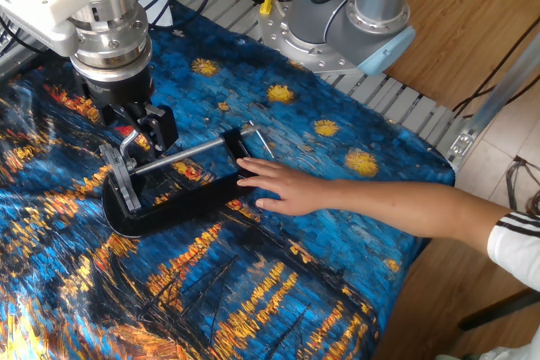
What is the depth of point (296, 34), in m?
0.993
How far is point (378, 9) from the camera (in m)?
0.790
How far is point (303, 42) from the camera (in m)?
0.996
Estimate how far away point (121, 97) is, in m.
0.519
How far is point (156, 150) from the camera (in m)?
0.611
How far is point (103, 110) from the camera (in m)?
0.627
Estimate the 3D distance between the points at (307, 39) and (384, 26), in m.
0.197
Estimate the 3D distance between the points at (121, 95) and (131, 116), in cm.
4.8
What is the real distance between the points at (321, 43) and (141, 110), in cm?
58.0
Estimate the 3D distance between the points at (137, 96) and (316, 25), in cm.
53.8
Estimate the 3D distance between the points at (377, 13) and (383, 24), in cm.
2.8
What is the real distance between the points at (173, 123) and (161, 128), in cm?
2.1
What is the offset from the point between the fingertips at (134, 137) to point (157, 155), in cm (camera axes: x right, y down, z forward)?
3.5, 2.6, -2.4
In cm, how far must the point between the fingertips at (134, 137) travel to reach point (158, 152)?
5.5
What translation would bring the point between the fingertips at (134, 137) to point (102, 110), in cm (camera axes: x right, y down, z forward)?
-4.0, -3.5, -2.0
